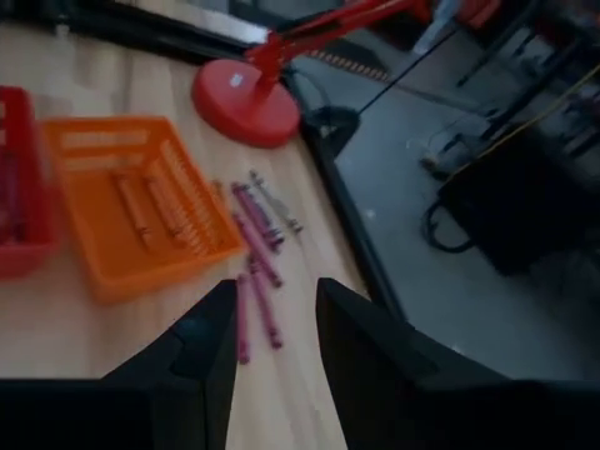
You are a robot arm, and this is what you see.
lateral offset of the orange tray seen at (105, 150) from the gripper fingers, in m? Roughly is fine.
0.13m left
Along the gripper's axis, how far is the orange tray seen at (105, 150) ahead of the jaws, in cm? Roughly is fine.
26cm
